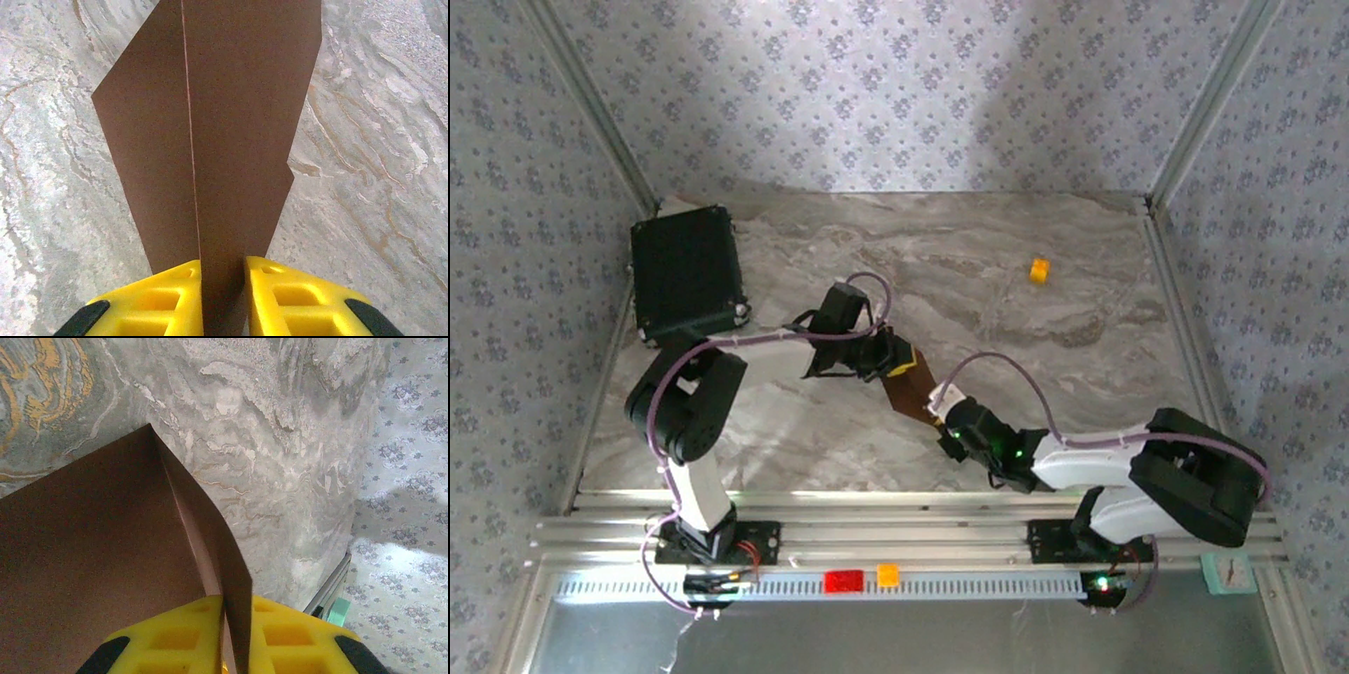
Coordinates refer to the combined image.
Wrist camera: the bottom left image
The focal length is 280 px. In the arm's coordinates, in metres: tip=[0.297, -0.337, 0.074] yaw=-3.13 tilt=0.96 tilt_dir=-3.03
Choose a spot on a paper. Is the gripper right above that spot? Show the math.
Paper: at (98, 548)
Where the gripper would land: (133, 560)
Offset right in the image ≈ -0.015 m
Offset up in the image ≈ 0.012 m
Image right, in the arm's axes = (cos(yaw), sin(yaw)) = (cos(-3.13), sin(-3.13)) = (-1.000, -0.012)
Image up, in the arm's axes = (-sin(yaw), cos(yaw)) = (0.012, -1.000)
Move = offset right * image right + offset up * image up = -0.015 * (-1.000, -0.012) + 0.012 * (0.012, -1.000) = (0.015, -0.012) m
Goal = tip + move = (0.297, -0.337) + (0.015, -0.012) = (0.312, -0.349) m
Length of the move = sqrt(0.015^2 + (-0.012)^2) = 0.019 m
Lined up (within 0.02 m)? 0.019 < 0.02, so yes
